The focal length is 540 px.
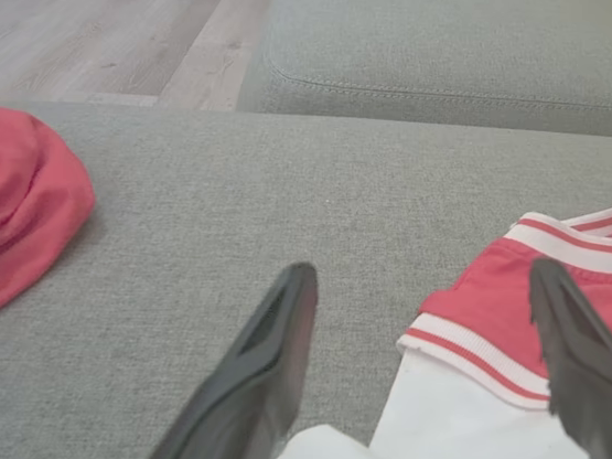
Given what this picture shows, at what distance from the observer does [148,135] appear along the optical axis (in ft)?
1.13

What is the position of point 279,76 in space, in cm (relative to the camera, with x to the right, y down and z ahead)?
(-2.4, -14.8, 53.8)

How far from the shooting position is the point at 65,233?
24.6 cm

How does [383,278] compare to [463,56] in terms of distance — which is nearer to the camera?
[383,278]

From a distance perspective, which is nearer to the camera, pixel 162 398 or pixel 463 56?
pixel 162 398

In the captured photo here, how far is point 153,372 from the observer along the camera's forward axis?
0.20m

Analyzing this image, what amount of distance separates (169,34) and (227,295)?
1459 mm

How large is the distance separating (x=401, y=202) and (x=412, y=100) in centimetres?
26.0

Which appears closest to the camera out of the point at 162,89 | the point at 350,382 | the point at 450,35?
the point at 350,382

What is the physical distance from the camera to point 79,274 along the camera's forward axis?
0.781ft

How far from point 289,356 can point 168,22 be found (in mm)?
1674

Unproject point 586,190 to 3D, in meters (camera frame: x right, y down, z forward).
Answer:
(0.159, -0.023, 0.284)

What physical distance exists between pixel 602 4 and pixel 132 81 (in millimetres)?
998

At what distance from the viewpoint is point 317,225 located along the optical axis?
261 millimetres

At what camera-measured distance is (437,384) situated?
181 mm

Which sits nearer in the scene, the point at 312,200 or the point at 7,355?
the point at 7,355

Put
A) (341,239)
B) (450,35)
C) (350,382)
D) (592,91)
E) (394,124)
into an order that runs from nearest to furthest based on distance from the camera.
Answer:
(350,382)
(341,239)
(394,124)
(592,91)
(450,35)

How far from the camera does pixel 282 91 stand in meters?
0.53

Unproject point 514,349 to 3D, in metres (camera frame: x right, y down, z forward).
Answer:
(0.074, 0.043, 0.183)

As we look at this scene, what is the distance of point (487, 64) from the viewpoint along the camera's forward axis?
52.0cm

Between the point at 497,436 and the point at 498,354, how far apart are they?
0.03 meters

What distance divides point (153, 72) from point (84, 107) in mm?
1019

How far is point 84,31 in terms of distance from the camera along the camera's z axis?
1.52 metres
